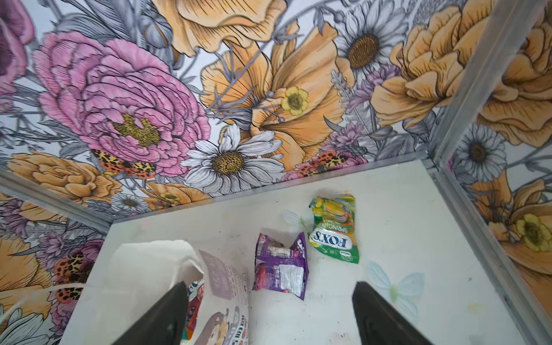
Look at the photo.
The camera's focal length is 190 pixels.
Is the gripper more to the left than the purple packet seen at column 280, row 262 is? Reply YES or NO. Answer: YES
Could you estimate how far the green packet seen at column 332, row 239 is from the fingertips of the gripper? In cm, please. Answer: 38.2
In the approach direction, what's the distance between the fingertips and the purple packet seen at column 280, row 262? In cm, please. Answer: 26.0
